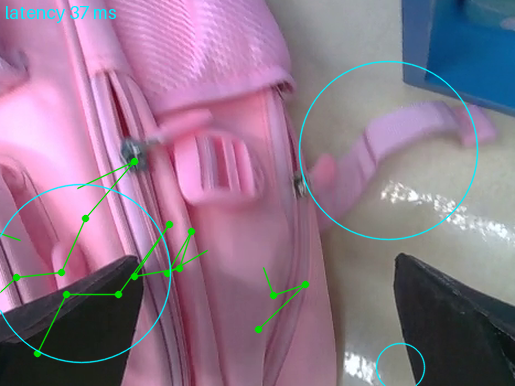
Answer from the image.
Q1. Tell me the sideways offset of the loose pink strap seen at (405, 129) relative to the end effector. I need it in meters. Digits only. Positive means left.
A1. -0.074

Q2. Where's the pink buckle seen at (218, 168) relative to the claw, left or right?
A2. left

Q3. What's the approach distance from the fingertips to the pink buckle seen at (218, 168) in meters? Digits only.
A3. 0.033

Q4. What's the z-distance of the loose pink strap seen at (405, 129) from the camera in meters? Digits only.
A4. 0.234

